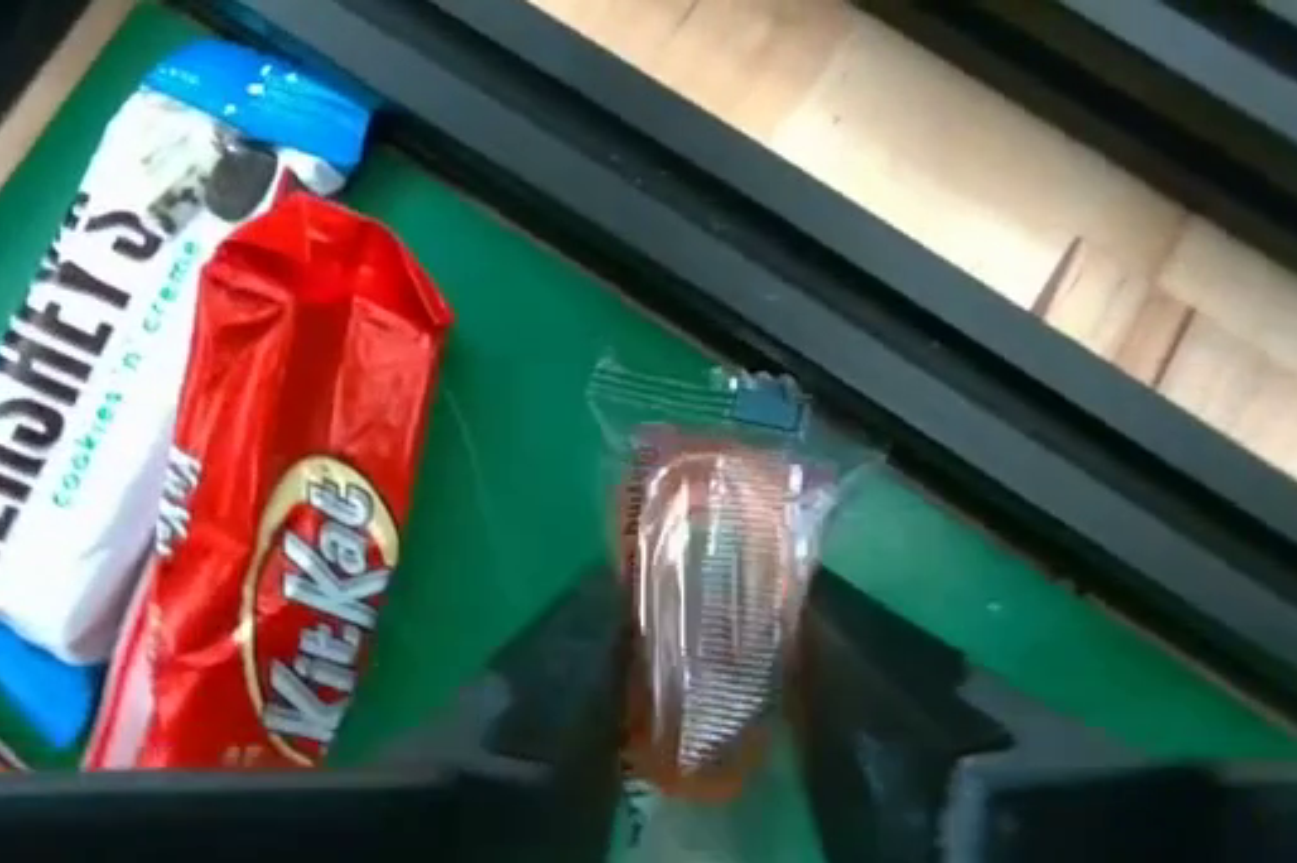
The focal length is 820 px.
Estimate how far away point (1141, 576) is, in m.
0.100
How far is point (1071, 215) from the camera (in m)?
0.112
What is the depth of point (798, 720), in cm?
9.4
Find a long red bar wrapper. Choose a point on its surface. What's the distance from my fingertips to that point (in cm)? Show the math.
Where the fingertips would meet: pixel (716, 598), depth: about 10.9 cm
Long red bar wrapper: pixel (321, 316), depth: about 9.7 cm
Forward = object depth - fingertip depth = 9.7 - 10.9 = -1.2 cm
Right of the fingertips: about -4.8 cm
Down from the fingertips: about -3.5 cm
Distance = sqrt(forward^2 + right^2 + down^2) = sqrt((-1.2)^2 + (-4.8)^2 + (-3.5)^2) = 6.1 cm
